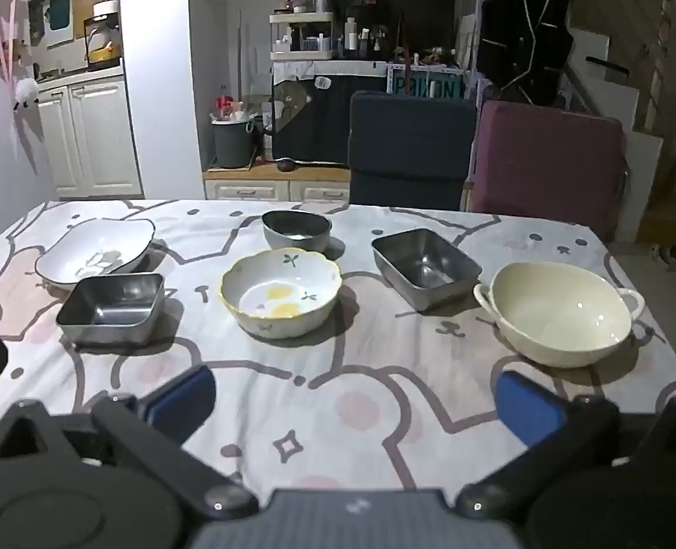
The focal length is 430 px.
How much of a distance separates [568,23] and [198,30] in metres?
1.89

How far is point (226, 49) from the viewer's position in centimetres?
230.1

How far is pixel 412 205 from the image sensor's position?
1.39m

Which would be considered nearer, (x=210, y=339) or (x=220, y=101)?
(x=210, y=339)

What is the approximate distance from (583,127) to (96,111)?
2.66 m

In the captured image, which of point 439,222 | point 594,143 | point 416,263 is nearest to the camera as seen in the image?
point 416,263

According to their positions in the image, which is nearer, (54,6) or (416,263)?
(416,263)

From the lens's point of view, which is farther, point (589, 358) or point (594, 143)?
point (594, 143)

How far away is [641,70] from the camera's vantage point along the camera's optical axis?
1.72m

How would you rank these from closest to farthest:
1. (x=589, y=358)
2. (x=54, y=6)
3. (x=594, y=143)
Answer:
(x=589, y=358)
(x=594, y=143)
(x=54, y=6)

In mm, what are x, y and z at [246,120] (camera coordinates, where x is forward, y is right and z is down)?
(2226, -501, -834)

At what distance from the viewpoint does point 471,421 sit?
367 mm

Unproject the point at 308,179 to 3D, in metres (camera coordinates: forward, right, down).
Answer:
(2.295, -0.162, -0.509)

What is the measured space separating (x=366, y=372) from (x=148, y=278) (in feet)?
0.93

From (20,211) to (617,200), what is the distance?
2815 millimetres

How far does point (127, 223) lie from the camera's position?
0.64 m

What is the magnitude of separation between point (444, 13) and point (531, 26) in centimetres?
62.2

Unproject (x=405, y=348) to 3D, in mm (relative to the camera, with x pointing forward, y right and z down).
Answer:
(454, 72, 79)

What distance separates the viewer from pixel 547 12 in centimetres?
160.2

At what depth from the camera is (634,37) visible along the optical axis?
162.7 centimetres

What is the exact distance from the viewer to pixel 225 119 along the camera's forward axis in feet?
7.27

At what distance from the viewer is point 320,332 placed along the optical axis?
18.78 inches

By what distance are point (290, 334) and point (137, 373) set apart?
17.2 cm
